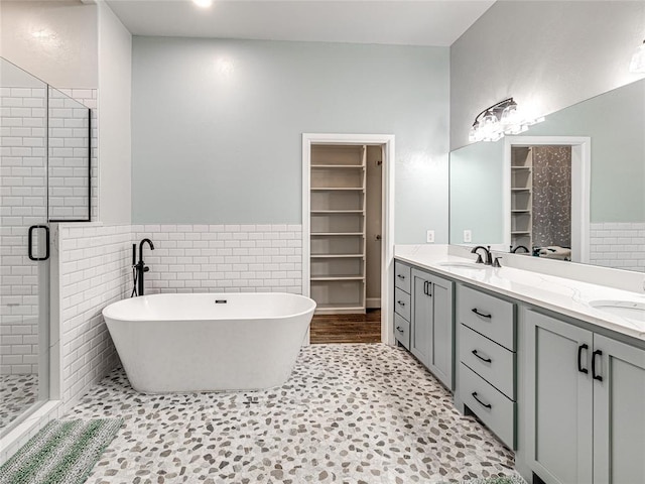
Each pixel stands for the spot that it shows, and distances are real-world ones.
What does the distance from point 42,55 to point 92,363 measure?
235cm

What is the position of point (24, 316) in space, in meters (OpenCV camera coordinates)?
(-1.80, 0.45, 2.39)

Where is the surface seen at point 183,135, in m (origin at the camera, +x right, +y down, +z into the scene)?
(-1.31, -1.01, 3.75)

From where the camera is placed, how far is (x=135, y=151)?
3711 millimetres

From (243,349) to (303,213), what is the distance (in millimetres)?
1551

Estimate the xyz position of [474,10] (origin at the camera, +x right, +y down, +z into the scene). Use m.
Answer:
(1.26, -1.91, 3.28)

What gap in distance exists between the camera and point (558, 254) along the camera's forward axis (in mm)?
2523

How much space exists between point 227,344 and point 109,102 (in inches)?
86.5

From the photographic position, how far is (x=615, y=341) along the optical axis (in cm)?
137

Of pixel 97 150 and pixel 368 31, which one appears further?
pixel 368 31

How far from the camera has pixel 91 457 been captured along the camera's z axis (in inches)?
82.0

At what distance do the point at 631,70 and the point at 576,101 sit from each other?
44 cm

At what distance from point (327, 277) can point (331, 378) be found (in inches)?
93.1

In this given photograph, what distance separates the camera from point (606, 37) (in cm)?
217

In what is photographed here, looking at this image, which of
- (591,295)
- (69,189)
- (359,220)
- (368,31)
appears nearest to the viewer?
(591,295)

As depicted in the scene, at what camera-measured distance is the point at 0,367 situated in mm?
2129

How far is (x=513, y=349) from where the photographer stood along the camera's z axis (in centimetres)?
196

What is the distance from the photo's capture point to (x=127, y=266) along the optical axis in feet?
11.9

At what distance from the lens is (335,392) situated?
2891 mm

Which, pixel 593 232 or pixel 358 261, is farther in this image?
pixel 358 261

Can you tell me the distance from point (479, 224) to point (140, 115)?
10.7 feet

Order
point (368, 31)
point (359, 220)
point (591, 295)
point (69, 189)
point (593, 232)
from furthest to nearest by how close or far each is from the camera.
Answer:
point (359, 220), point (368, 31), point (69, 189), point (593, 232), point (591, 295)

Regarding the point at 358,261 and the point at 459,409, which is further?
the point at 358,261
